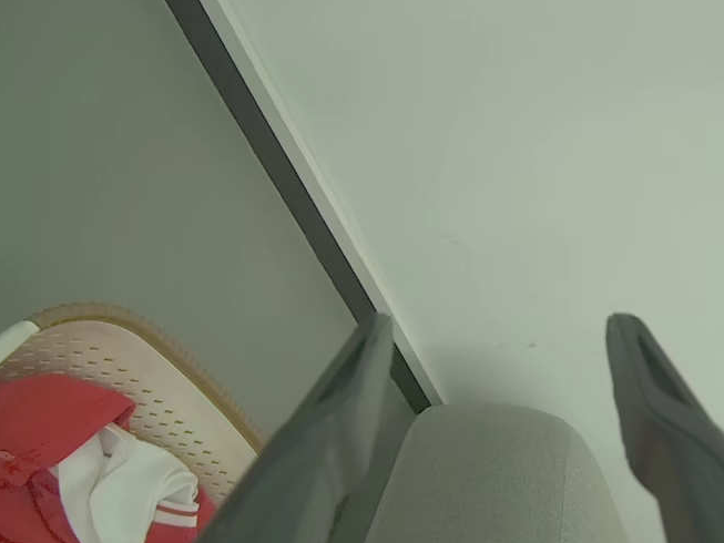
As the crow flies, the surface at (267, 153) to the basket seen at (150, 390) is 36.5 cm.
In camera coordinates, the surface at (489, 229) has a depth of 65.3 cm.
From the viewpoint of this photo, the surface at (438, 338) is 77.2 cm away.
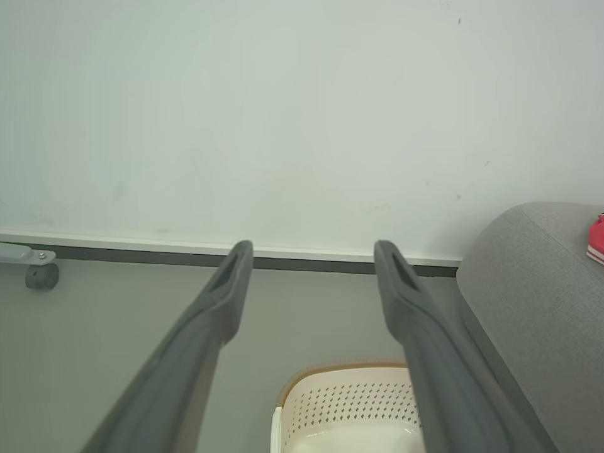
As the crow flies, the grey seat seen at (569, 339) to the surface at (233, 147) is 64.0 cm.
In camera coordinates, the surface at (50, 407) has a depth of 45.4 cm.
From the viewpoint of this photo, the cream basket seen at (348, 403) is 47.3 cm away.
